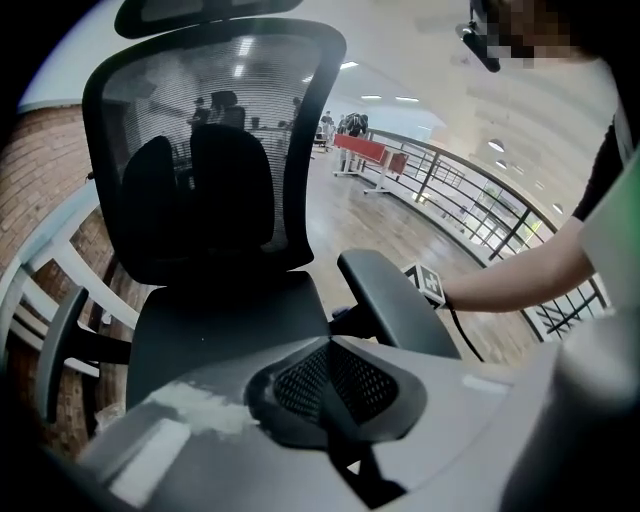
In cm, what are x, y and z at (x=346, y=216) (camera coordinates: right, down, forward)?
(23.2, -50.8, 163.8)

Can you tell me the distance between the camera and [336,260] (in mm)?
1145

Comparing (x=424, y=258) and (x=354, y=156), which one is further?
(x=354, y=156)

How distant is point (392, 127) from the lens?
2907 millimetres

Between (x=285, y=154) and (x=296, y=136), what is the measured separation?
3.6cm

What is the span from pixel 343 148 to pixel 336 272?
220.0cm

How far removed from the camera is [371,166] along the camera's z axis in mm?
2723

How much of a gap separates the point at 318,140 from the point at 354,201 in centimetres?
386.1

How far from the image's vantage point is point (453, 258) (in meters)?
1.453

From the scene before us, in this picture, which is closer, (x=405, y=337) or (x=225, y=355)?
(x=405, y=337)

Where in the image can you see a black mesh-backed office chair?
(215, 149)

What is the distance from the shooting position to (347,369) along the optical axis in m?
0.085

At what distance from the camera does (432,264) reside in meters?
1.306

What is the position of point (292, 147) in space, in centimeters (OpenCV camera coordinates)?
(-5.6, -19.4, 21.7)

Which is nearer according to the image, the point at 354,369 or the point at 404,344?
the point at 354,369

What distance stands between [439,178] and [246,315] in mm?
2734

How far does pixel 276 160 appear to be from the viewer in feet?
0.725

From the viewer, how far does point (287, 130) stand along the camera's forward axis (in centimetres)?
19.9
